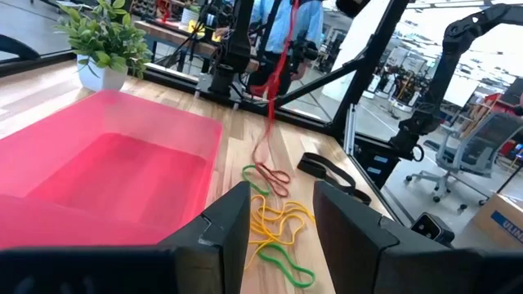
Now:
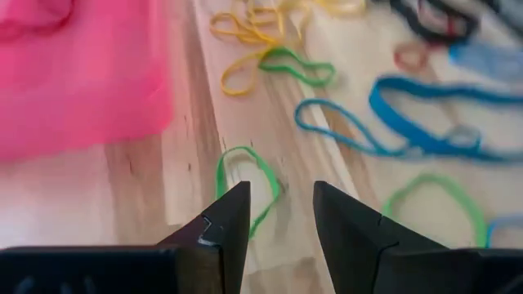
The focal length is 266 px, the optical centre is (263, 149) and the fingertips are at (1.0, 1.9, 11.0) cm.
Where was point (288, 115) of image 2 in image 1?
out of view
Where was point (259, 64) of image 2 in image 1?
[258, 251]
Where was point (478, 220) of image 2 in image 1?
out of view
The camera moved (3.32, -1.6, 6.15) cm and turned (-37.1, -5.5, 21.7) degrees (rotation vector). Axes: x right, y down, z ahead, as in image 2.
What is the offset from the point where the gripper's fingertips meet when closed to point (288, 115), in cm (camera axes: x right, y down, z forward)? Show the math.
In image 1: out of view, so can't triangulate
Depth by eye ≈ 22.2 cm
Right of the camera = (x − centre x) × depth ÷ focal length = (288 − 263) × 22.2 ÷ 266 = 2.1 cm
Down from the camera = (y − centre y) × depth ÷ focal length = (115 − 149) × 22.2 ÷ 266 = -2.8 cm
From the fingertips = (right, down, depth) − fingertips = (2.1, -2.8, 22.2) − (1.0, 1.9, 11.0) = (1.1, -4.7, 11.2) cm
Between the fingers? no
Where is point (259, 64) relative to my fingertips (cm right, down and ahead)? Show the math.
In image 1: (258, 251)
Lens distortion: small
Without the rotation = (258, 251) rotated by (37.1, 5.5, -21.7) degrees = (288, 66)
Parallax in x = 288 − 259 = 29 px
Pixels from centre = 288 − 263 = 25 px
Depth = (focal length × move right − pixels from centre × move ahead) ÷ parallax = (266 × 3.32 − 25 × 6.15) ÷ 29 = (883.12 − 153.75) ÷ 29 = 729.37 ÷ 29 = 25.2 cm
Right of the camera = (x − centre x) × depth ÷ focal length = (259 − 263) × 25.2 ÷ 266 = -0.4 cm
Down from the camera = (y − centre y) × depth ÷ focal length = (64 − 149) × 25.2 ÷ 266 = -8.1 cm
From the fingertips = (right, down, depth) − fingertips = (-0.4, -8.1, 25.2) − (1.0, 1.9, 11.0) = (-1.4, -10.0, 14.2) cm
Between the fingers? no
